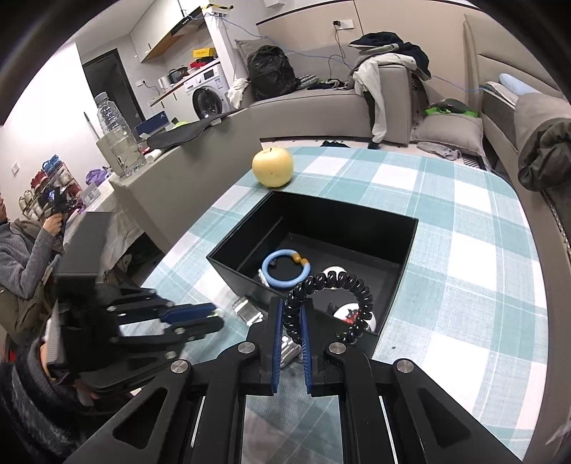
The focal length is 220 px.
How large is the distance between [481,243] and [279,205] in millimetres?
280

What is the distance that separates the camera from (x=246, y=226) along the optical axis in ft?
0.79

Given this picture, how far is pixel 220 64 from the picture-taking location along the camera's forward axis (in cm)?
138.1

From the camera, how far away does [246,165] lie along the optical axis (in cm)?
52.9

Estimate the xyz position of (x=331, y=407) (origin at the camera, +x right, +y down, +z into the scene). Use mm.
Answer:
(34, 138, 152)

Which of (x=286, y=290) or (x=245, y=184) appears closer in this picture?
(x=286, y=290)

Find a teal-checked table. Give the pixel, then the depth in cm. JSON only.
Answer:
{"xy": [464, 221], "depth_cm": 24.5}

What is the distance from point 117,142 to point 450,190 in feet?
2.15

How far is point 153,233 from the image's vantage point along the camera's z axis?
1.696 feet

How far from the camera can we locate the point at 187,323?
0.17 meters

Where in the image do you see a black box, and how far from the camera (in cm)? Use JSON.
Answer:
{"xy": [357, 232], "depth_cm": 23.3}

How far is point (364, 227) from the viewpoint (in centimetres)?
22.1

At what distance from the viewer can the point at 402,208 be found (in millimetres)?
291

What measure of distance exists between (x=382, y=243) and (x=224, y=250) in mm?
168

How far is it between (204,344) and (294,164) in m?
0.39

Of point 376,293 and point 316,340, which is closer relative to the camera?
point 316,340

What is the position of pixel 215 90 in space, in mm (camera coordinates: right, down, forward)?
(-732, -1479, 1598)

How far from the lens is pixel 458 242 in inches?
8.90

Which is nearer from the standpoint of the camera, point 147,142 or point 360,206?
point 360,206
